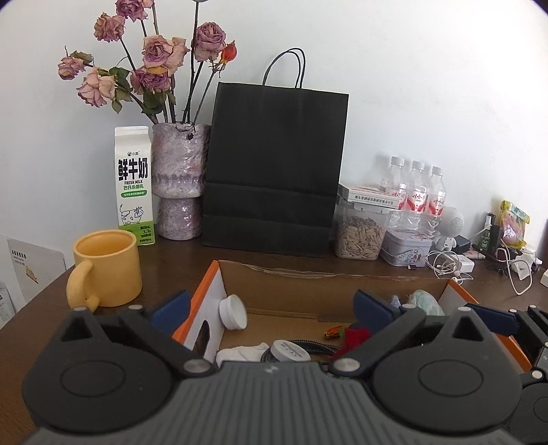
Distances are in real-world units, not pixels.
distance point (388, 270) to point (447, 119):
0.44 m.
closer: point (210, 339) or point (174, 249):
Point (210, 339).
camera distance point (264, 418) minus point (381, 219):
-0.44 m.
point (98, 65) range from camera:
0.47 m.
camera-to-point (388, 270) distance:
0.48 m.
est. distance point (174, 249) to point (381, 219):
0.41 m.
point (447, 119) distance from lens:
0.52 m.
